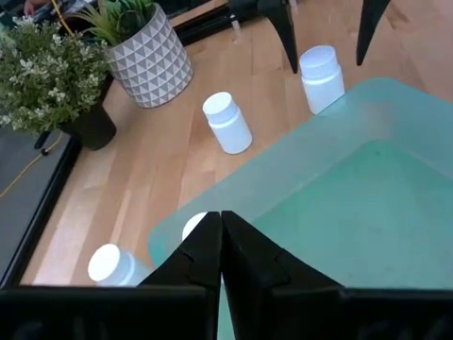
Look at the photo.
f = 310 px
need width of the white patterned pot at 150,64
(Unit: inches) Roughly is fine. Roughly 5 inches
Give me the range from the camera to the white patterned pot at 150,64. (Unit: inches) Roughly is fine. Roughly 19 inches
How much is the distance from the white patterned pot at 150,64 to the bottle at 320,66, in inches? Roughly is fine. Roughly 11 inches
